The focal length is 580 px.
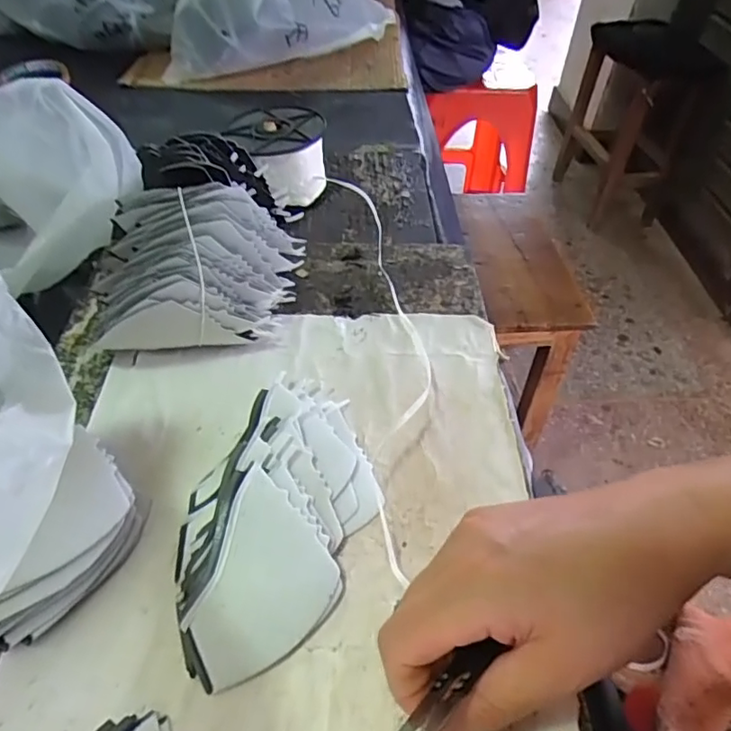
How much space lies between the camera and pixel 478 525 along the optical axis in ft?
0.78

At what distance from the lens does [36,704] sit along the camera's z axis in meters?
0.24

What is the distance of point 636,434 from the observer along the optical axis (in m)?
1.30

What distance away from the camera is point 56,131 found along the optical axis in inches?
14.66

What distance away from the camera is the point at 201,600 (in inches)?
10.38

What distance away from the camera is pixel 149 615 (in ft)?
0.89

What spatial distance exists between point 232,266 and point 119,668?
226 mm

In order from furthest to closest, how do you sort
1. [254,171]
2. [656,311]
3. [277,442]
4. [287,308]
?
1. [656,311]
2. [254,171]
3. [287,308]
4. [277,442]

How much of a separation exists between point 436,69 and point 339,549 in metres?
1.28

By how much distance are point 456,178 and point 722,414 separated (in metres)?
1.12

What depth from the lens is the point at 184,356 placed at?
1.260 feet

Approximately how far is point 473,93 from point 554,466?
0.90 meters

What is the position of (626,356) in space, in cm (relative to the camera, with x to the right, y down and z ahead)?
(67.0, -2.2, 149.3)

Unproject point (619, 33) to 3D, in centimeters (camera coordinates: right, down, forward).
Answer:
(73.7, -96.1, 168.4)

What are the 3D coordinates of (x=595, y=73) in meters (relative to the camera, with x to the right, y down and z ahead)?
(0.731, -0.929, 1.848)

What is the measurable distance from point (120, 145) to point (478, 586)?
0.37 m

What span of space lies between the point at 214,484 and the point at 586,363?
1322 millimetres

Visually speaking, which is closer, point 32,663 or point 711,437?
point 32,663

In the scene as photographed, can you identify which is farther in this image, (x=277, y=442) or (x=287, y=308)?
(x=287, y=308)

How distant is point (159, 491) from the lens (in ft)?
1.04

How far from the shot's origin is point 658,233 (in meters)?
1.88

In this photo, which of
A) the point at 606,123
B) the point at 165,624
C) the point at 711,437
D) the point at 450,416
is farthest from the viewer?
the point at 606,123
